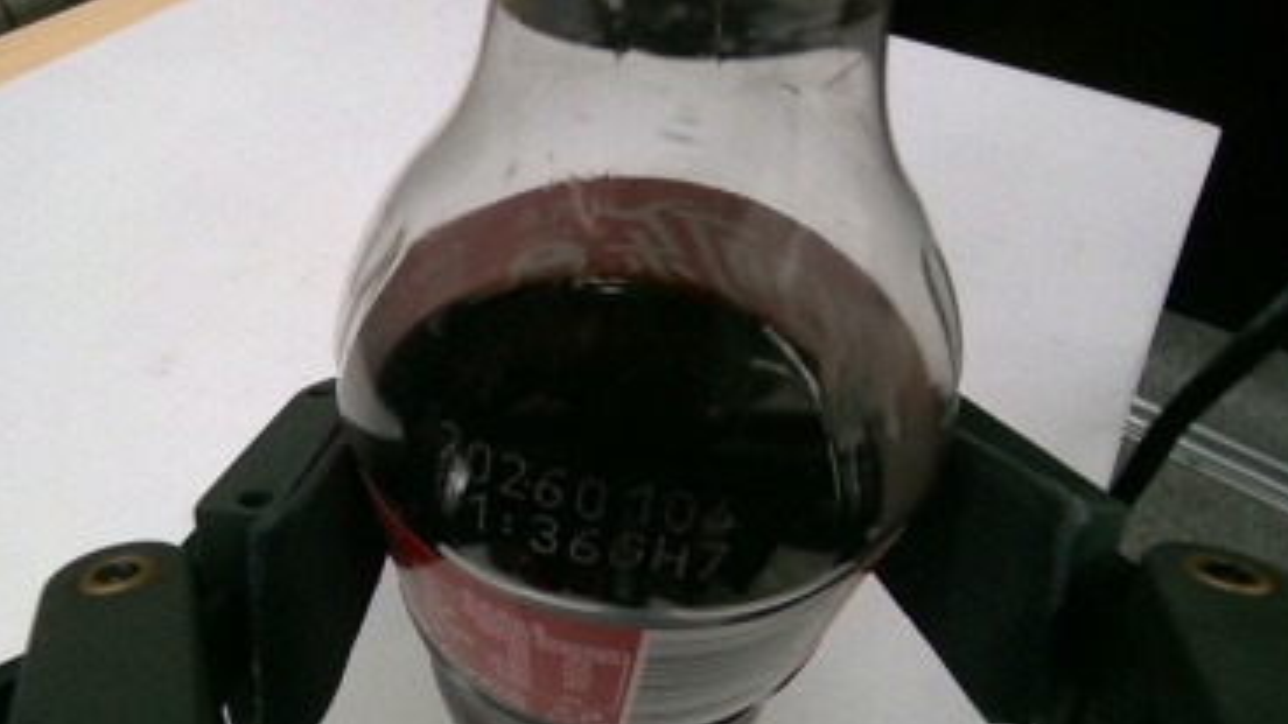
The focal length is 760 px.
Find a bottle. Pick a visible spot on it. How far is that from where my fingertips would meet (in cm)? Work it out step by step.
Where the fingertips would meet: pixel (636, 460), depth: about 11.2 cm
Bottle: pixel (652, 320), depth: about 6.6 cm
Forward = object depth - fingertip depth = 6.6 - 11.2 = -4.6 cm
Right of the fingertips: about -0.3 cm
Down from the fingertips: about -1.5 cm
Straight-line distance = sqrt(forward^2 + right^2 + down^2) = sqrt((-4.6)^2 + (-0.3)^2 + (-1.5)^2) = 4.8 cm
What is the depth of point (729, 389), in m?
0.067
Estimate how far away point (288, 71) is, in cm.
38.3
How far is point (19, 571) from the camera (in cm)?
21.0
